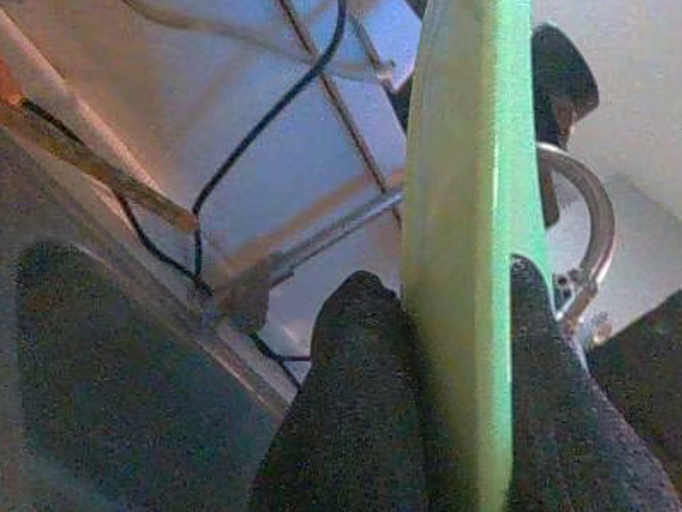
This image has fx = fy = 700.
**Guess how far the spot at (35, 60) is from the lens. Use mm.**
The depth is 481 mm.

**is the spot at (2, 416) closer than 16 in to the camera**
Yes.

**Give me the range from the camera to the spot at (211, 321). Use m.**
Depth: 0.611 m.

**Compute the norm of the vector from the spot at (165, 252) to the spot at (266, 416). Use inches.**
Approximately 7.2 in.

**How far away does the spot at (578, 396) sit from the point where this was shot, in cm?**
Estimated at 6.5 cm.

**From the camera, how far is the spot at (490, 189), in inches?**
That's 2.6 in.

